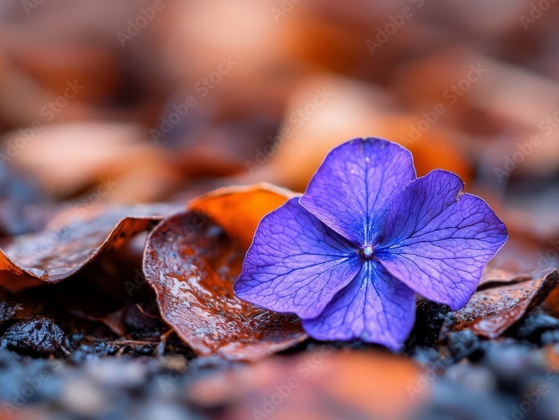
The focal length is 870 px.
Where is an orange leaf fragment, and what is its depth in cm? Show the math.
Pixel: (209, 292)
Opposite edges: (155, 229), (266, 355)
Size in pixels = √((266 − 155)² + (355 − 229)²) = 168 px
True size ≈ 1.8 cm
Depth = focal length × true size / size in pixels = 870 × 1.8 / 168 = 9.3 cm
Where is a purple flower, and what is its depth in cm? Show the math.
Pixel: (369, 246)
Opposite edges: (234, 284), (495, 214)
Size in pixels = √((495 − 234)² + (284 − 214)²) = 270 px
True size ≈ 2.8 cm
Depth = focal length × true size / size in pixels = 870 × 2.8 / 270 = 9.0 cm
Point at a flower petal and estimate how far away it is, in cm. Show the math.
Pixel: (440, 238)
Opposite edges: (432, 171), (447, 304)
Size in pixels = √((447 − 432)² + (304 − 171)²) = 134 px
True size ≈ 1.4 cm
Depth = focal length × true size / size in pixels = 870 × 1.4 / 134 = 9.1 cm
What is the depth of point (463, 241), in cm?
8.9
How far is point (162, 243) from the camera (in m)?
0.099
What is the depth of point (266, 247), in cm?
9.2
